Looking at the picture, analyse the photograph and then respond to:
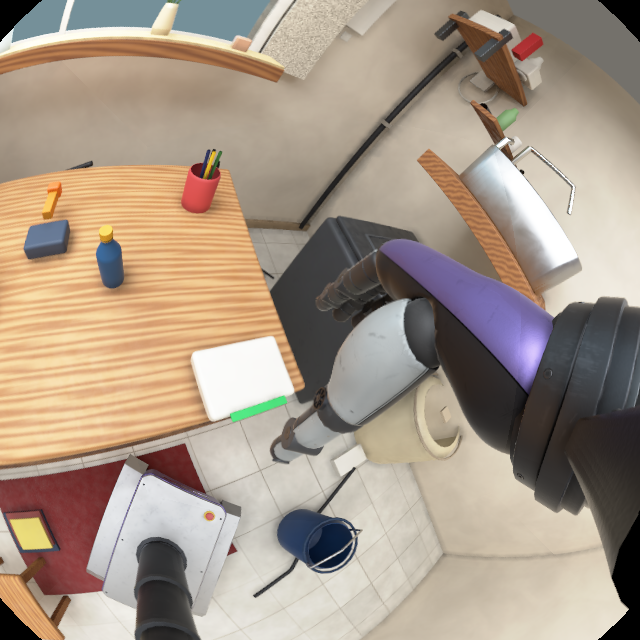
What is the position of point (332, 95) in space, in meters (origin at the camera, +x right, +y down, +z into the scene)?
(0.071, -1.276, 1.056)

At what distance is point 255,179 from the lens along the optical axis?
1.496 meters

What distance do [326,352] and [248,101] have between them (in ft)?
4.482

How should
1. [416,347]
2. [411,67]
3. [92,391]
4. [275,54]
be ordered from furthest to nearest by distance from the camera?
1. [411,67]
2. [275,54]
3. [92,391]
4. [416,347]

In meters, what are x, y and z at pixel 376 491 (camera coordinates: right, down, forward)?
(0.394, 1.197, 1.477)

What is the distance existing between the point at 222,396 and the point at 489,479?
5.775ft

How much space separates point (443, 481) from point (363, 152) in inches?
97.37

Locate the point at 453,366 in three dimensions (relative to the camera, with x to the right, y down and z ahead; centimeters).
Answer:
(5.6, 2.0, 9.7)

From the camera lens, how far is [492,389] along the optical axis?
76 millimetres

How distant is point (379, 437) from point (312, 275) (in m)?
1.026

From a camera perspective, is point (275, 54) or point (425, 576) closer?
point (275, 54)

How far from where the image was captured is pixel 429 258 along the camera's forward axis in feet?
0.458

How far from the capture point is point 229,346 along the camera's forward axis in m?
0.567

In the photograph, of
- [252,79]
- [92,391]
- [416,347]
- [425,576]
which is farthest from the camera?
[425,576]

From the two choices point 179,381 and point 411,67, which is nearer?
point 179,381

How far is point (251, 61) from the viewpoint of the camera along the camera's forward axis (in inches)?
20.50

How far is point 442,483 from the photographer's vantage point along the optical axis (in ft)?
4.906

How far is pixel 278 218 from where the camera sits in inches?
78.19

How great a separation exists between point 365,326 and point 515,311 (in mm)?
79

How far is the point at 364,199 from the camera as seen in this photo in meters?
1.721

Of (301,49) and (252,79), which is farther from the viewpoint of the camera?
(252,79)

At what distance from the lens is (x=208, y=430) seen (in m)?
1.146

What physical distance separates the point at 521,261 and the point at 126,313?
3.492ft
